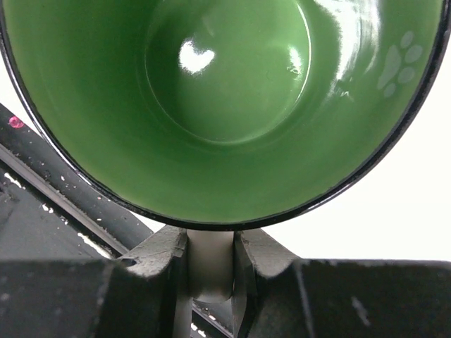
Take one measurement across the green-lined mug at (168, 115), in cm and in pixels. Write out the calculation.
True size ≈ 9.1 cm
Endpoints: (30, 115), (414, 115)
Size in pixels = 414 - 30 = 384 px
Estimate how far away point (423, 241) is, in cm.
20.0
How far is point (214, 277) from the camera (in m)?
0.10
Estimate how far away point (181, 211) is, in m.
0.09
